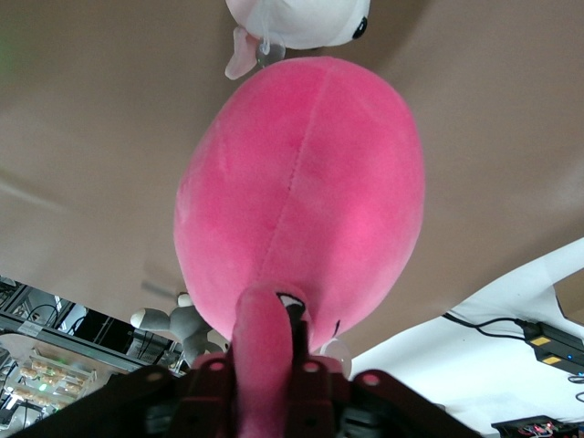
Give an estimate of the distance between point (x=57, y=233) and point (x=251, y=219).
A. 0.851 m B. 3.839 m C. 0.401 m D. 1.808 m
A.

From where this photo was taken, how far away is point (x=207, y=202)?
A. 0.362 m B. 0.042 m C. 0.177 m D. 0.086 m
C.

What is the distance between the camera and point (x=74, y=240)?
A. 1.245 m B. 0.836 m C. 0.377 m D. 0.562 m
B.

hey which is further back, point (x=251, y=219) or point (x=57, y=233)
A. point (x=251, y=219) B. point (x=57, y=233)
B.

